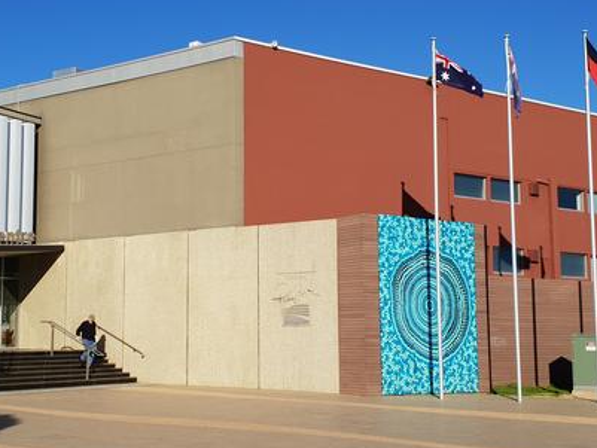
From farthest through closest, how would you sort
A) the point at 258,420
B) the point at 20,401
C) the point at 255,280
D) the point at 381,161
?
the point at 381,161 > the point at 255,280 > the point at 20,401 > the point at 258,420

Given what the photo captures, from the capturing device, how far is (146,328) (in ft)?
91.6

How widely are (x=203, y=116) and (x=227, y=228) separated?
385cm

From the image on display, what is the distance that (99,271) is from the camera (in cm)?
2948

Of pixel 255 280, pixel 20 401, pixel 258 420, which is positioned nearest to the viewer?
pixel 258 420

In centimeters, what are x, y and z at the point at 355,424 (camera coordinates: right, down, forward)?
(108, 383, 1737)

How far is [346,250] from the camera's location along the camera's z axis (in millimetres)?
23915

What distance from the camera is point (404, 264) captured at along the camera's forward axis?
79.5ft

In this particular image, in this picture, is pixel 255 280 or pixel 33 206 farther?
pixel 33 206

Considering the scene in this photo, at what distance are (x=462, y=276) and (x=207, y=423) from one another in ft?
34.4

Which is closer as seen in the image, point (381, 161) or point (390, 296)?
point (390, 296)

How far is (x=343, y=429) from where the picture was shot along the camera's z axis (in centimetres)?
1668

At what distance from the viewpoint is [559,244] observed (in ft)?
116

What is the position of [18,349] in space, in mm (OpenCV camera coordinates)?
(-9663, 4319, 30924)

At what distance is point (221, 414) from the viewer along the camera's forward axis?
62.1ft

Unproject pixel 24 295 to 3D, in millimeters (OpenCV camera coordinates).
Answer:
(-9637, 2514, 31536)

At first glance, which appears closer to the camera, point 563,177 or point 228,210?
point 228,210

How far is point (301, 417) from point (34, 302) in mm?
15707

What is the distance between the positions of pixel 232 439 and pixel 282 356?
32.0 feet

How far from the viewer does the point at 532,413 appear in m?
19.9

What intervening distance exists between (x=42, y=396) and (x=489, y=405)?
436 inches

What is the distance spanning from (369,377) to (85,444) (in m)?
10.4

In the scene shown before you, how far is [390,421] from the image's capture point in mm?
17922
